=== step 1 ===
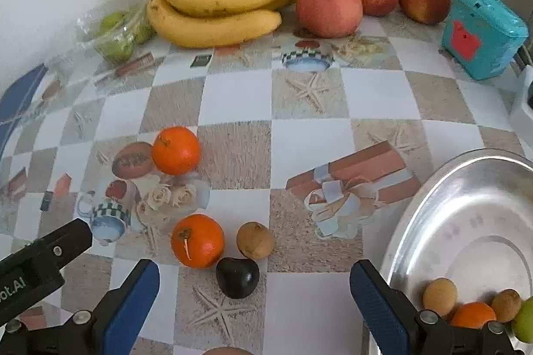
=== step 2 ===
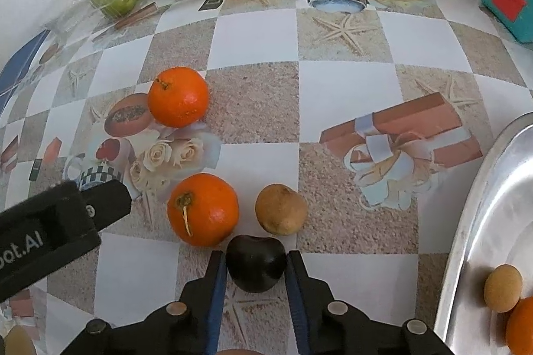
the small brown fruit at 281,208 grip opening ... 2.5 cm
